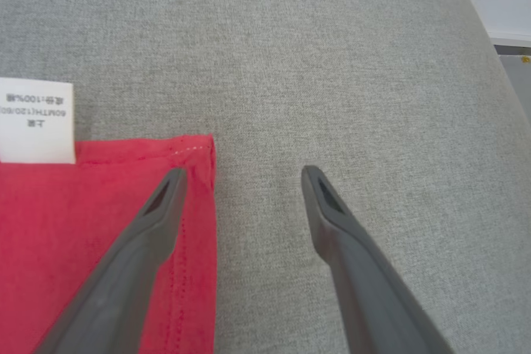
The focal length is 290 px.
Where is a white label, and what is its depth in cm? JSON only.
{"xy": [32, 103], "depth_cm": 10.4}
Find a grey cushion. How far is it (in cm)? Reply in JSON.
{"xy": [293, 43], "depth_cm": 16.7}
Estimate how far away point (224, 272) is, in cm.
12.1
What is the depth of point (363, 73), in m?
0.172
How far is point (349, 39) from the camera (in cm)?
17.9
